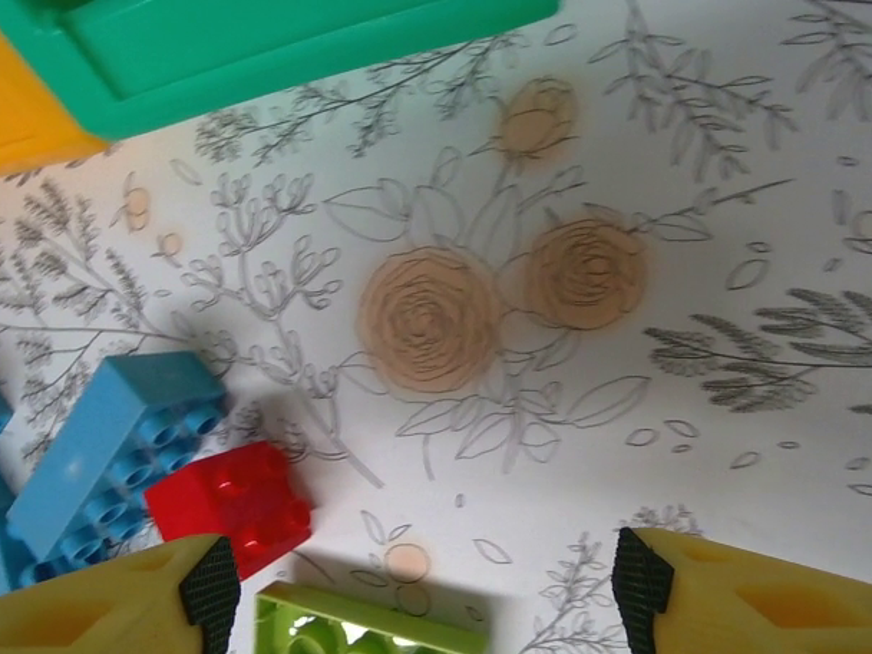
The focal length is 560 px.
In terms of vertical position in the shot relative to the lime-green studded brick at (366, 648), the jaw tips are further up.
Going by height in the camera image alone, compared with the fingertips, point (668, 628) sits lower.
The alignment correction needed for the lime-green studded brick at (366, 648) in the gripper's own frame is 1.5 cm left and 6.2 cm down.
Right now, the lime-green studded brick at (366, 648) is 6.9 cm from the gripper tips.
